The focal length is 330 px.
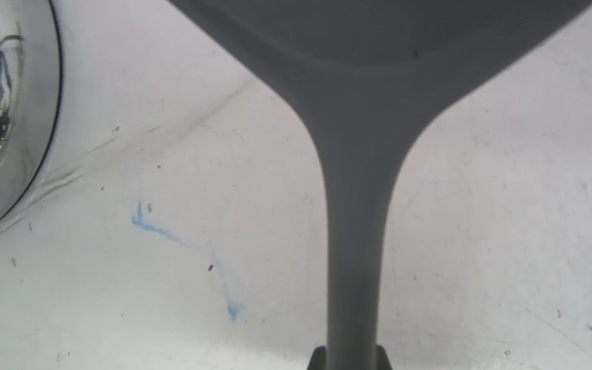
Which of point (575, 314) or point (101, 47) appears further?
point (101, 47)

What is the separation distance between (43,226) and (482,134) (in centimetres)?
17.7

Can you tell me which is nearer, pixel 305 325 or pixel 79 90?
pixel 305 325

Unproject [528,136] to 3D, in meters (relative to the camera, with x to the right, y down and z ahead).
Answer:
(0.076, -0.015, 0.099)

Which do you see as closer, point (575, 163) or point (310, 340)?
point (575, 163)

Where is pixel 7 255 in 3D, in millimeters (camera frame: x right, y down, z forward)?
(-122, 28, 160)

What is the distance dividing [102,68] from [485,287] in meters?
0.164

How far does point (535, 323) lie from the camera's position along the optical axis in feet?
0.331

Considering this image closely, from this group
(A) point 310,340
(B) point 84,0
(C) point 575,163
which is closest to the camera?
(C) point 575,163

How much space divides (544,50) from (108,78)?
16.1 centimetres

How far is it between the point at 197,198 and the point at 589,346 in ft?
0.472

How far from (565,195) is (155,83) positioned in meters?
0.152

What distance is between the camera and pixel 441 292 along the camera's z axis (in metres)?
0.109

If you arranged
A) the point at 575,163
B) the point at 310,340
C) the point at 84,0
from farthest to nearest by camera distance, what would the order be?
the point at 84,0, the point at 310,340, the point at 575,163

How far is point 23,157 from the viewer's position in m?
0.153

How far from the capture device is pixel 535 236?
0.100 metres

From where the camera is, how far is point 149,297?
142 millimetres

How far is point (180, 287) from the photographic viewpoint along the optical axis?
5.43 inches

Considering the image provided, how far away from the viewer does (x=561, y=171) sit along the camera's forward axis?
9.6 cm

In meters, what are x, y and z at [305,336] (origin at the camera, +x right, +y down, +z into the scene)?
(0.005, 0.052, 0.124)

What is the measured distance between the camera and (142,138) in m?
0.140

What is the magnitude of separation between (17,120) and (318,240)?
131 mm

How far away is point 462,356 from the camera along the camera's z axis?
10.8 cm
